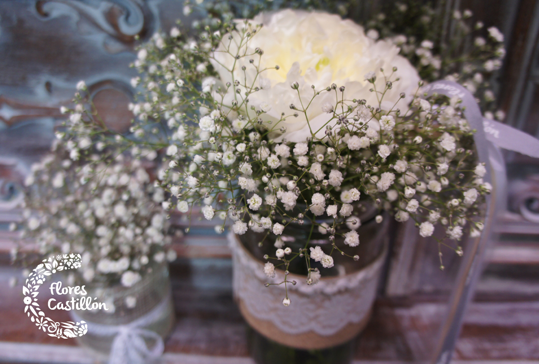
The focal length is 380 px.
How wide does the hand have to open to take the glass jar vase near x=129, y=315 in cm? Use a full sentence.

To grasp the glass jar vase near x=129, y=315, the gripper must open about 8.2 cm.

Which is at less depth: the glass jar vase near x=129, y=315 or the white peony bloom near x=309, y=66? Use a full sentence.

Of the glass jar vase near x=129, y=315 and the white peony bloom near x=309, y=66, nearest the camera position is the white peony bloom.

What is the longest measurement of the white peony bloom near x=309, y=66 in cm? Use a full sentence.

The real-world length of the white peony bloom near x=309, y=66 comes to approximately 11.8 cm.

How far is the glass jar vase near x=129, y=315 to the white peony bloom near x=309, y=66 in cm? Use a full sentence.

Measured in 3D, the distance from the glass jar vase near x=129, y=315 to the white peony bloom near x=309, y=66 is 23.0 cm.

